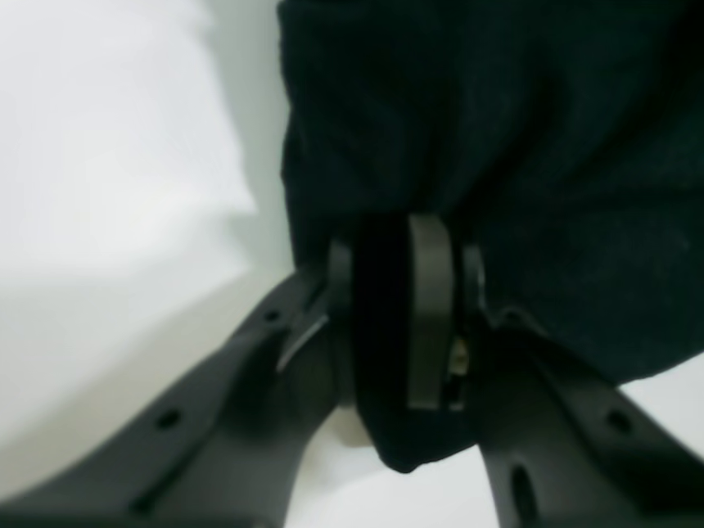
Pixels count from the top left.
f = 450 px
From the viewpoint of this photo, the point at x=288, y=105 is 0.113 m away.
The range from the camera to the point at x=56, y=451 is 0.112 m.
The point at x=66, y=241 appears at a camera distance of 0.112 m.
The z-distance from the camera to the point at x=223, y=218 is 0.118 m.
The actual distance between the point at x=66, y=241 and the point at x=288, y=105 is close to 0.062 m.
The point at x=438, y=197 and the point at x=620, y=157 sit about 0.062 m from each other.
In this image, the depth of the point at x=285, y=156 is roughly 0.113 m.
